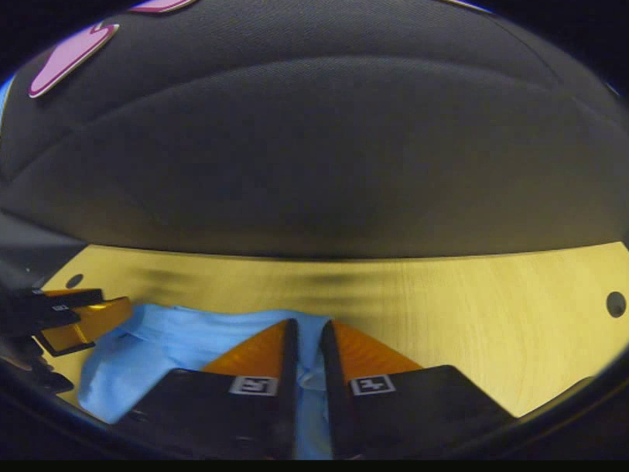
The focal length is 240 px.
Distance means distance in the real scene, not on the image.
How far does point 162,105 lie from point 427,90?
7.23 inches

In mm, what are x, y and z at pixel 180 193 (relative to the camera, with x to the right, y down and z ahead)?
(-136, -49, 207)

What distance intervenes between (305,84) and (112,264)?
21.26 inches

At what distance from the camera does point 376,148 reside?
14.7cm

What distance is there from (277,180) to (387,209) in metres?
0.099

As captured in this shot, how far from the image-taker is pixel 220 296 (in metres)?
0.266

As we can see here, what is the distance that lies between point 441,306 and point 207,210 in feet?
0.885

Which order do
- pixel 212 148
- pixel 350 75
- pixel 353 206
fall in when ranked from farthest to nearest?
pixel 353 206 > pixel 212 148 > pixel 350 75

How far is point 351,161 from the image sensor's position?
16.0 centimetres

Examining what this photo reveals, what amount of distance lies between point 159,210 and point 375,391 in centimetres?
28.9

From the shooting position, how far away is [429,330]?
18.3cm

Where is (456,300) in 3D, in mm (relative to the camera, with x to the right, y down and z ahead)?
(152, 77, 203)

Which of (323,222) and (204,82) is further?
(323,222)

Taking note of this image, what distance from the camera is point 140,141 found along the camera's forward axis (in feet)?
0.475

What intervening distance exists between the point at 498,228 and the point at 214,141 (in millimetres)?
298

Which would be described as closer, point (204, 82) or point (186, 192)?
point (204, 82)

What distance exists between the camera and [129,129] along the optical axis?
130 mm

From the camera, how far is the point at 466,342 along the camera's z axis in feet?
0.526

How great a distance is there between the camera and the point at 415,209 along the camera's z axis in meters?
0.194

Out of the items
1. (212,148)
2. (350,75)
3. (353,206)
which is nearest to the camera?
(350,75)

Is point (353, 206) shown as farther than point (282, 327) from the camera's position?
Yes

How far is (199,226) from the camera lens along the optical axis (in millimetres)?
262

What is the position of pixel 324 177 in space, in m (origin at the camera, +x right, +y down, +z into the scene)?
(0.008, -0.051, 0.176)
